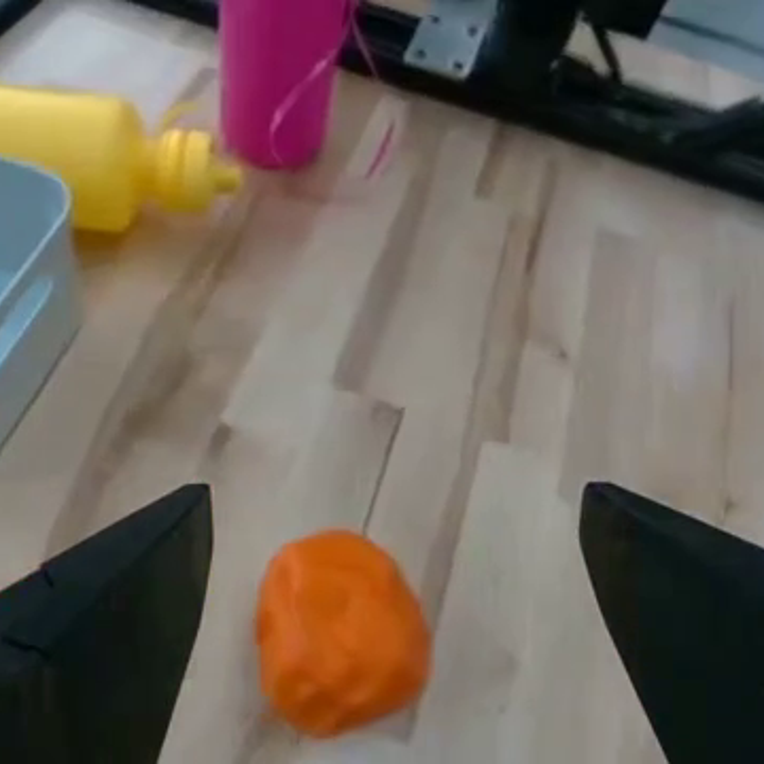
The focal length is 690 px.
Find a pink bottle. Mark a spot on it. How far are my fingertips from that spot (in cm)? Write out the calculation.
Where the fingertips would meet: pixel (403, 509), depth ≈ 11.0 cm
Pink bottle: pixel (283, 35), depth ≈ 37.6 cm
Forward = object depth - fingertip depth = 37.6 - 11.0 = 26.6 cm
Right of the fingertips ≈ -4.1 cm
Down from the fingertips ≈ -21.4 cm
Distance = sqrt(forward^2 + right^2 + down^2) = sqrt(26.6^2 + (-4.1)^2 + (-21.4)^2) = 34.4 cm
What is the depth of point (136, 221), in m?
0.41
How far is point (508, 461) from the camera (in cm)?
35.9
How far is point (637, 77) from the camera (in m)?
0.58
